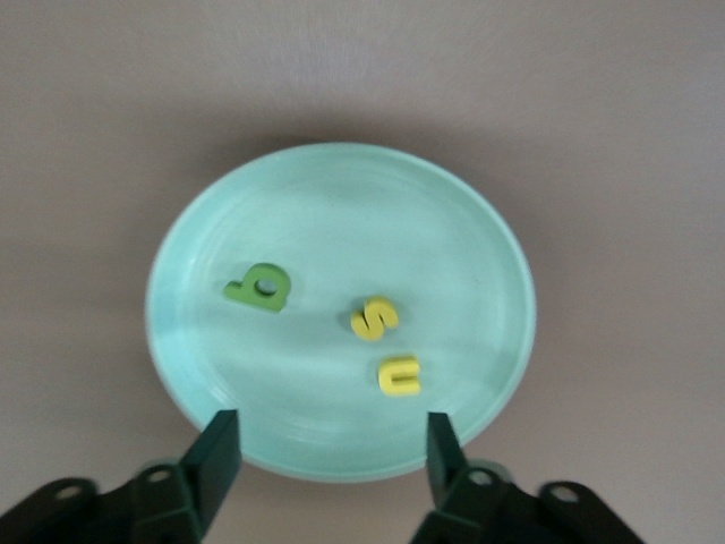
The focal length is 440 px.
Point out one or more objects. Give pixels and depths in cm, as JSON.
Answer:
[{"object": "green plate", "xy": [340, 214], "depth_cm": 22.5}]

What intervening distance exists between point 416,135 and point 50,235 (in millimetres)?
197

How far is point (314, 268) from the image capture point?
237mm

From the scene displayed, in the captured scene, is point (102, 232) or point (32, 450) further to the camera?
point (32, 450)

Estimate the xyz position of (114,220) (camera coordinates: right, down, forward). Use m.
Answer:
(-0.130, -0.028, 0.227)

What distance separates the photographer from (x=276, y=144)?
0.705 feet

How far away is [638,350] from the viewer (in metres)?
0.269

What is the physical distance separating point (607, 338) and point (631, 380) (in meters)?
0.039

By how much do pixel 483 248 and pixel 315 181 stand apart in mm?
92

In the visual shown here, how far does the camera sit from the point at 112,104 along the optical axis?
20.5 centimetres

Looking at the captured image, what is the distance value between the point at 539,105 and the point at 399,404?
7.23 inches

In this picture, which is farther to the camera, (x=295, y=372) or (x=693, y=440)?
(x=693, y=440)

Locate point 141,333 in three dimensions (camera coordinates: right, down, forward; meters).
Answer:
(-0.130, 0.035, 0.253)

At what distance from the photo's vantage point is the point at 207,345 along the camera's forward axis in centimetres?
24.7

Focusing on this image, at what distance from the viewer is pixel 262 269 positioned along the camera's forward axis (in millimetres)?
231

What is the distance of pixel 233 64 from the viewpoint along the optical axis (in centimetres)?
20.0

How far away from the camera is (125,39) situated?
195 mm

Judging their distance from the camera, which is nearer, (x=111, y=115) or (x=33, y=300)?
(x=111, y=115)
